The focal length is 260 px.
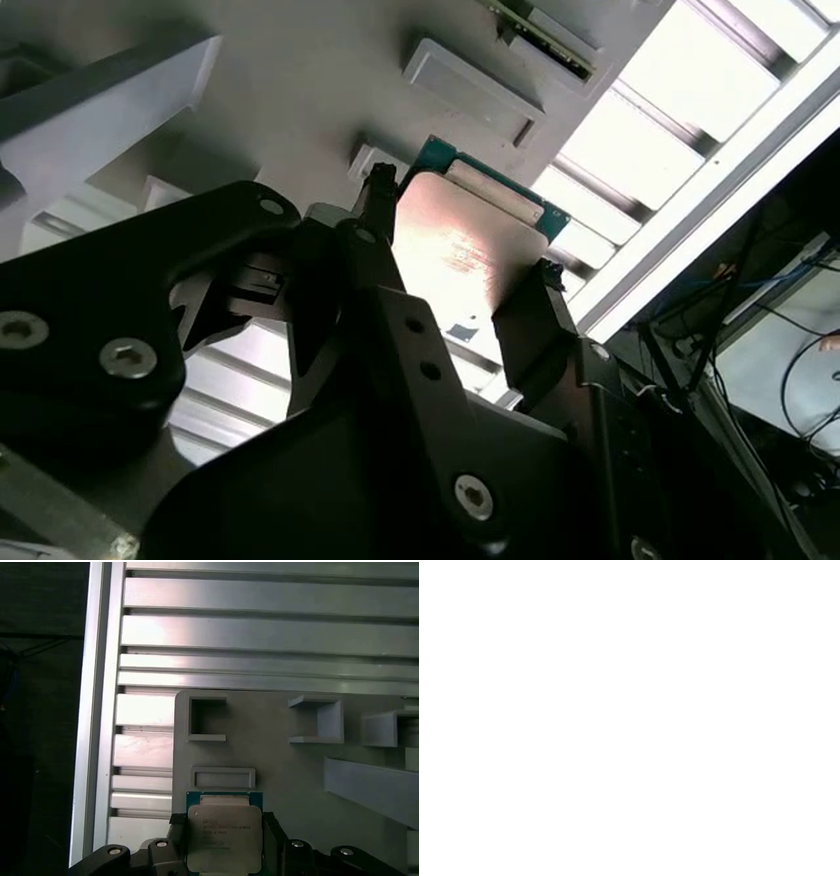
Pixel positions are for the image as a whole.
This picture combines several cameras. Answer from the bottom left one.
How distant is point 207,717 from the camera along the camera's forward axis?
0.244 meters

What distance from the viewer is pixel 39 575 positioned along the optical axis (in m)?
1.165

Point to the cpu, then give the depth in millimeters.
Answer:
[225,836], 146 millimeters

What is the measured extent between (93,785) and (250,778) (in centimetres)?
15.0

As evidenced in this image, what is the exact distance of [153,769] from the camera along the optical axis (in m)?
0.252

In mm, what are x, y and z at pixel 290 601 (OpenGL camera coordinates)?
(82, 120, -257)

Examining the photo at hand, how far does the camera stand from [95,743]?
0.253 meters

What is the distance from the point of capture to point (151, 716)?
0.253m

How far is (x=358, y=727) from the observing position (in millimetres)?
242

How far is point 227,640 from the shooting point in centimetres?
25.6

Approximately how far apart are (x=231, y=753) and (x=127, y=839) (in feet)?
0.424

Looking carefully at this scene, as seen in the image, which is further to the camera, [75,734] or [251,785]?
[75,734]

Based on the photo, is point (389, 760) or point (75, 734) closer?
point (389, 760)

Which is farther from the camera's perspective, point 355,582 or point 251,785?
point 355,582

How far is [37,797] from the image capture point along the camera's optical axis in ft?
3.544

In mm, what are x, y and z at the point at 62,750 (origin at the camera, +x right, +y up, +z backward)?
(-618, -120, -1095)

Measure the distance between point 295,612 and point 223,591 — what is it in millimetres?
74

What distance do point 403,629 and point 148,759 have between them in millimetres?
282
